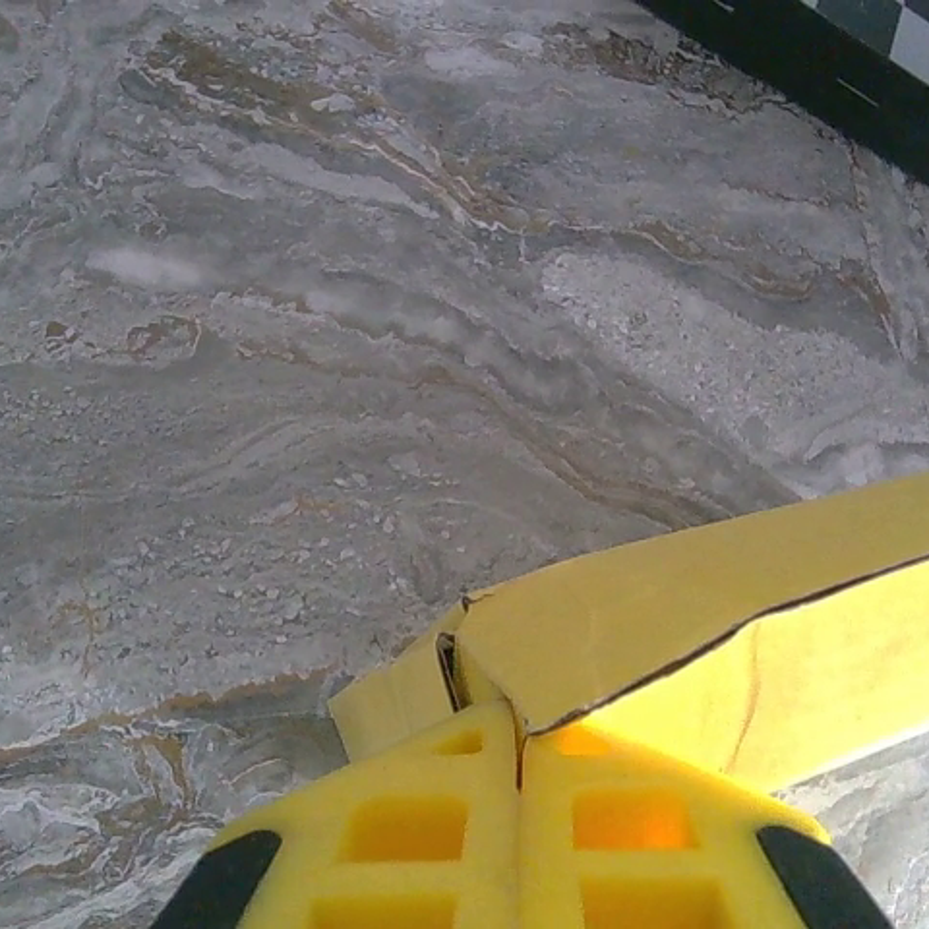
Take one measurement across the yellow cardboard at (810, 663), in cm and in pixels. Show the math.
Physical span ≈ 4.0 cm
Opposite edges: (773, 512), (834, 762)
Apparent span = √((834 − 773)² + (762 − 512)²) = 257 px
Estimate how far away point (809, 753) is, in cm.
11.1
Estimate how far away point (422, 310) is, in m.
0.267
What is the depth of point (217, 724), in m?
0.207
